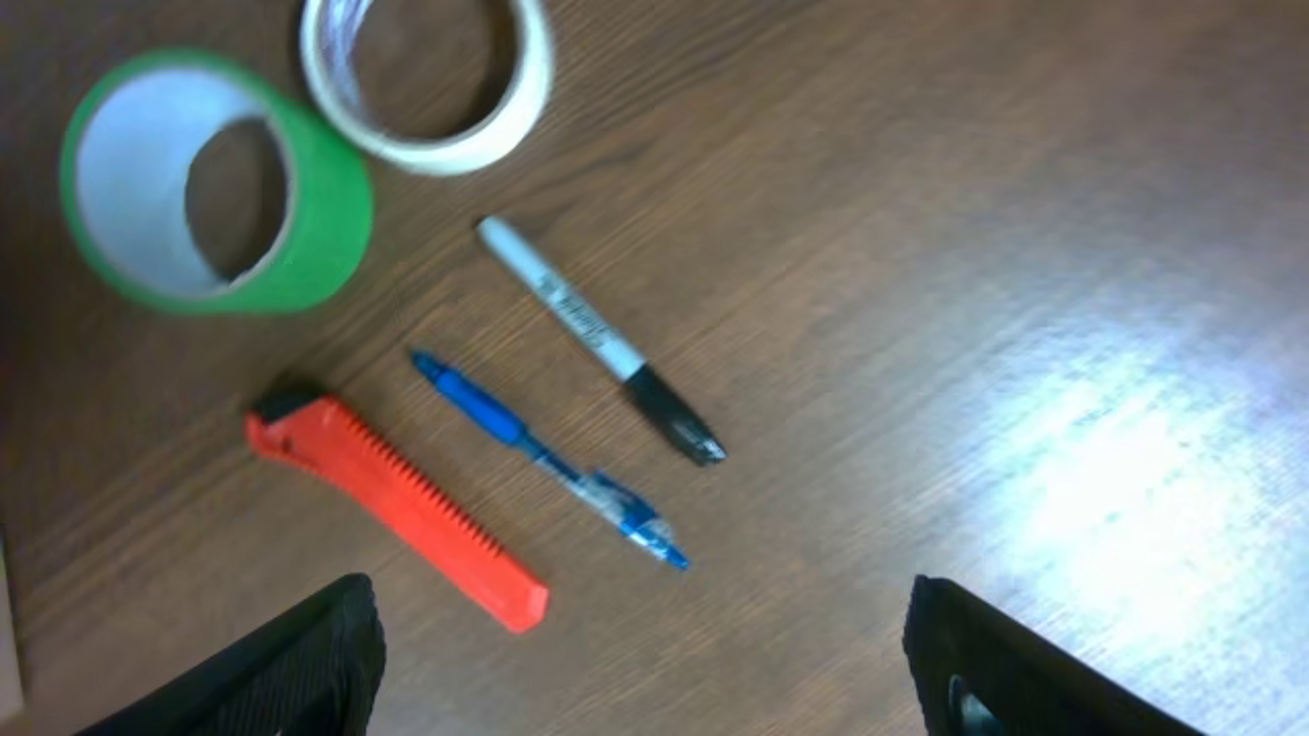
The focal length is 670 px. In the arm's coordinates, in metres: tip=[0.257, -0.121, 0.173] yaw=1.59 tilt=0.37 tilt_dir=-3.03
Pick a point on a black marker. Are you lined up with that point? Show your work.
Black marker: at (661, 405)
Going straight down, the gripper lands at: (667, 426)
Gap right in the image ≈ -0.002 m
Gap up in the image ≈ 0.008 m
Image right, in the arm's axes = (cos(yaw), sin(yaw)) = (cos(1.59), sin(1.59)) = (-0.019, 1.000)
Image up, in the arm's axes = (-sin(yaw), cos(yaw)) = (-1.000, -0.019)
Move = gap right * image right + gap up * image up = -0.002 * (-0.019, 1.000) + 0.008 * (-1.000, -0.019) = (-0.008, -0.002) m
Target = tip + move = (0.257, -0.121) + (-0.008, -0.002) = (0.249, -0.123) m
Distance to move = sqrt((-0.008)^2 + (-0.002)^2) = 0.008 m
Lined up (within 0.02 m)? 0.008 < 0.02, so yes
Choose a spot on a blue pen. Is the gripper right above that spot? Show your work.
Blue pen: at (598, 489)
Going straight down, the gripper lands at: (667, 426)
Gap right in the image ≈ -0.029 m
Gap up in the image ≈ -0.028 m
Image right, in the arm's axes = (cos(yaw), sin(yaw)) = (cos(1.59), sin(1.59)) = (-0.019, 1.000)
Image up, in the arm's axes = (-sin(yaw), cos(yaw)) = (-1.000, -0.019)
Move = gap right * image right + gap up * image up = -0.029 * (-0.019, 1.000) + (-0.028) * (-1.000, -0.019) = (0.029, -0.028) m
Target = tip + move = (0.257, -0.121) + (0.029, -0.028) = (0.286, -0.149) m
Distance to move = sqrt(0.029^2 + (-0.028)^2) = 0.040 m
Lined up (within 0.02 m)? 0.040 >= 0.02, so no
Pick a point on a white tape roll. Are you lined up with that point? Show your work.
White tape roll: at (446, 156)
Going straight down, the gripper lands at: (667, 426)
Gap right in the image ≈ -0.084 m
Gap up in the image ≈ 0.105 m
Image right, in the arm's axes = (cos(yaw), sin(yaw)) = (cos(1.59), sin(1.59)) = (-0.019, 1.000)
Image up, in the arm's axes = (-sin(yaw), cos(yaw)) = (-1.000, -0.019)
Move = gap right * image right + gap up * image up = -0.084 * (-0.019, 1.000) + 0.105 * (-1.000, -0.019) = (-0.103, -0.086) m
Target = tip + move = (0.257, -0.121) + (-0.103, -0.086) = (0.154, -0.207) m
Distance to move = sqrt((-0.103)^2 + (-0.086)^2) = 0.134 m
Lined up (within 0.02 m)? 0.134 >= 0.02, so no
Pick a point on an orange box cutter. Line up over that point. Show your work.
Orange box cutter: at (307, 430)
Going straight down, the gripper lands at: (667, 426)
Gap right in the image ≈ -0.146 m
Gap up in the image ≈ -0.003 m
Image right, in the arm's axes = (cos(yaw), sin(yaw)) = (cos(1.59), sin(1.59)) = (-0.019, 1.000)
Image up, in the arm's axes = (-sin(yaw), cos(yaw)) = (-1.000, -0.019)
Move = gap right * image right + gap up * image up = -0.146 * (-0.019, 1.000) + (-0.003) * (-1.000, -0.019) = (0.006, -0.146) m
Target = tip + move = (0.257, -0.121) + (0.006, -0.146) = (0.263, -0.267) m
Distance to move = sqrt(0.006^2 + (-0.146)^2) = 0.146 m
Already lined up (within 0.02 m)? 0.146 >= 0.02, so no
